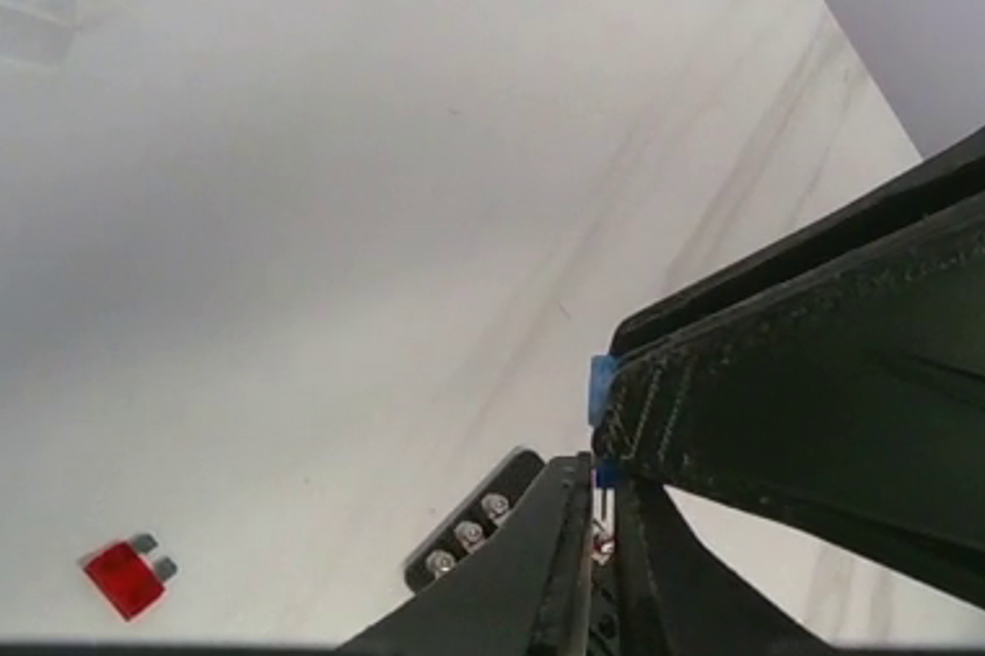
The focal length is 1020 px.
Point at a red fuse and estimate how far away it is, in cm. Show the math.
Location: (125, 574)
Edges: (112, 545), (154, 601)
Size in the image = √((154 − 112)² + (601 − 545)²) = 70 px
Physical size ≈ 1.9 cm
Depth = focal length × physical size ÷ size in the image = 1020 × 1.9 ÷ 70 = 27.7 cm
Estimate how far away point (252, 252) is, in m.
0.33
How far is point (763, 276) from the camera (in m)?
0.15
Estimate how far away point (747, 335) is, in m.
0.12
